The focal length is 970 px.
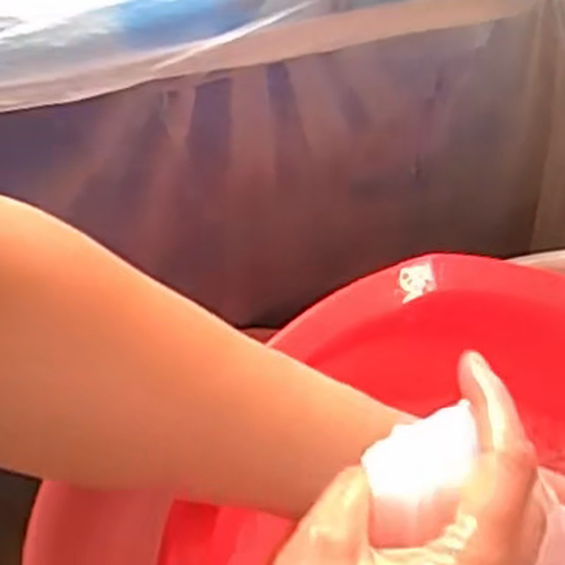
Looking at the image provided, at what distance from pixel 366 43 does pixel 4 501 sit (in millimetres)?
803

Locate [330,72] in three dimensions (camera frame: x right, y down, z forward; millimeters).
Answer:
(30, -130, 584)

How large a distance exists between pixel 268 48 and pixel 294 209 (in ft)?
0.601

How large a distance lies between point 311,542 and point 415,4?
358mm

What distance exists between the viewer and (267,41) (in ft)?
1.788

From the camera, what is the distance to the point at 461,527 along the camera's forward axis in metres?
0.300

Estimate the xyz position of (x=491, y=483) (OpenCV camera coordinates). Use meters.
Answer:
(0.065, 0.061, 0.307)

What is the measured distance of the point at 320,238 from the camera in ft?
2.440

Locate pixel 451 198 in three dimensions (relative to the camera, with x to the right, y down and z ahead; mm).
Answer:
(128, -64, 727)

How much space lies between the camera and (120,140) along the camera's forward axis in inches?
23.13

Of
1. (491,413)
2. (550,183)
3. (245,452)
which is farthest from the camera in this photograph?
(550,183)

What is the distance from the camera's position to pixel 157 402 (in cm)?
33.8

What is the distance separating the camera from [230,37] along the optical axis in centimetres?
53.9

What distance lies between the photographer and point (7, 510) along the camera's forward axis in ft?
3.830

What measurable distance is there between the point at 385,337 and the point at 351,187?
0.686 feet

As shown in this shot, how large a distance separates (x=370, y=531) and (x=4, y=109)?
336mm

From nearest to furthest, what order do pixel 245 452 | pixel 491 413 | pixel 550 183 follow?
1. pixel 491 413
2. pixel 245 452
3. pixel 550 183

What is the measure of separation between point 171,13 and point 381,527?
12.88 inches

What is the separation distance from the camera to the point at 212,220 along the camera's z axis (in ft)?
2.285

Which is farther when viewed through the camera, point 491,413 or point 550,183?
point 550,183

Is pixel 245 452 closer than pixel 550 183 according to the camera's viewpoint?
Yes

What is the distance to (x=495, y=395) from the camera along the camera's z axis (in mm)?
327
